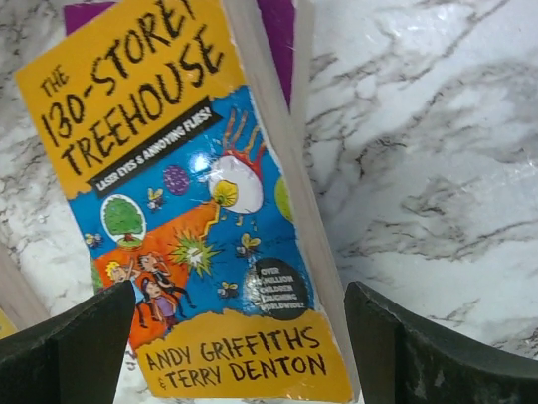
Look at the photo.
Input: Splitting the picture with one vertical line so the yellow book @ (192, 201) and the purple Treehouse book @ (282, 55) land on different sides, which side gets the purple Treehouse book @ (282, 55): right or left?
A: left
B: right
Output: B
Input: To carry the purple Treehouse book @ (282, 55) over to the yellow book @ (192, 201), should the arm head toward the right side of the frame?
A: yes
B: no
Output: B
